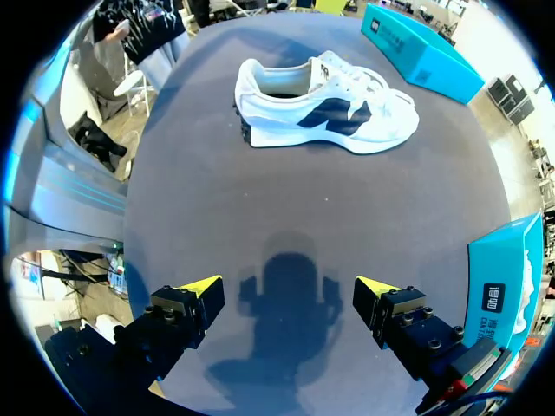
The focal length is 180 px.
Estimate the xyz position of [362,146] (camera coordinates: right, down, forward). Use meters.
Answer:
(0.107, -0.098, 0.240)

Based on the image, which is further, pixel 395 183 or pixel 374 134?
pixel 395 183

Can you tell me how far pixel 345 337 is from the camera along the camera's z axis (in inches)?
7.92

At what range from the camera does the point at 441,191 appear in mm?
243

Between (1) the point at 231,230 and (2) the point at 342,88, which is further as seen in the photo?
(1) the point at 231,230

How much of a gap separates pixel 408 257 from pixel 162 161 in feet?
1.429

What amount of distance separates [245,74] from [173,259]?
0.875ft

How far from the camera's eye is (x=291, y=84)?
213 mm

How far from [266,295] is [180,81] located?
521 millimetres

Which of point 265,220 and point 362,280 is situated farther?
point 265,220

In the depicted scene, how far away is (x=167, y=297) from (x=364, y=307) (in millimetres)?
101

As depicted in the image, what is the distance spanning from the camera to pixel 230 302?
0.214m

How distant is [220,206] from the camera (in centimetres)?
24.2

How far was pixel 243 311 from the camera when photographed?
21.2 centimetres

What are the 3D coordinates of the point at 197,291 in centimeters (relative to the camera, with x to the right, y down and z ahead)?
(-4.5, 3.8, 7.5)

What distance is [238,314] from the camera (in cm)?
21.1

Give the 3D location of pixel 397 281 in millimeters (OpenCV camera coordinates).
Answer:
(155, 98, 216)

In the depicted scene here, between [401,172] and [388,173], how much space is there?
0.027 m

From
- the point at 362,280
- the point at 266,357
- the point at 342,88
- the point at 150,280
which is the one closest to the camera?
the point at 362,280

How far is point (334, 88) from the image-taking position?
0.166m

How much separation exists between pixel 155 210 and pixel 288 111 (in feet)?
0.827

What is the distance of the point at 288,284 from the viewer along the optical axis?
219 millimetres

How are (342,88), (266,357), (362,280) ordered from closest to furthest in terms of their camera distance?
1. (362,280)
2. (342,88)
3. (266,357)
